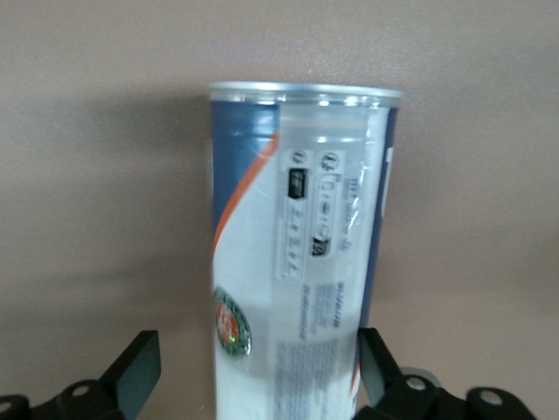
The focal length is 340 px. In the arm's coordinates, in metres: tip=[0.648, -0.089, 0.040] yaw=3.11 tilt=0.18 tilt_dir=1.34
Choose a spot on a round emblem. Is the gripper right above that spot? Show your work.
Round emblem: pixel (231, 323)
Where the gripper would land: (259, 334)
Gap right in the image ~ -0.010 m
Gap up in the image ~ 0.020 m
Image right, in the arm's axes = (cos(yaw), sin(yaw)) = (cos(3.11), sin(3.11)) = (-1.000, 0.032)
Image up, in the arm's axes = (-sin(yaw), cos(yaw)) = (-0.032, -1.000)
Move = gap right * image right + gap up * image up = -0.010 * (-1.000, 0.032) + 0.020 * (-0.032, -1.000) = (0.009, -0.020) m
Goal = tip + move = (0.648, -0.089) + (0.009, -0.020) = (0.657, -0.109) m
Length of the move = sqrt(0.009**2 + (-0.020)**2) = 0.022 m
Lined up (within 0.02 m)? 0.022 >= 0.02, so no
